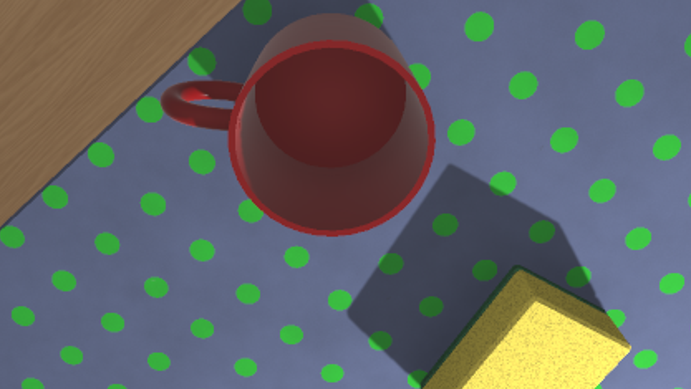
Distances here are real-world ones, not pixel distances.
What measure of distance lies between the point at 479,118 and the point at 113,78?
2.519 feet

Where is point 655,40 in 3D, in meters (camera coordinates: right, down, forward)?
(0.161, -0.080, 0.324)

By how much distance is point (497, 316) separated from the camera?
0.365 meters

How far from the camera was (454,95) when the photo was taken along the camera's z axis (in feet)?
1.092

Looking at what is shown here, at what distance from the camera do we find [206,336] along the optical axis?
1.290 ft

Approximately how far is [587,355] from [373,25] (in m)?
0.222

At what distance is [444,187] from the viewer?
0.355m

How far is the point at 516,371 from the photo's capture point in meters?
0.363

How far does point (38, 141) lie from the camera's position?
38.90 inches

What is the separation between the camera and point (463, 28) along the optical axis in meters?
0.319

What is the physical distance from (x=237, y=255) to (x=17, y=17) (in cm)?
75.9

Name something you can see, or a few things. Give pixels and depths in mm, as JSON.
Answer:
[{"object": "sponge", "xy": [521, 366], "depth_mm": 361}, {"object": "mug", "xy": [322, 126], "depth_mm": 334}]

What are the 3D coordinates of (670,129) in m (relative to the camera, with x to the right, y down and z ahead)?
(0.178, -0.036, 0.345)

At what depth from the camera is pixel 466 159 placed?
0.348 m
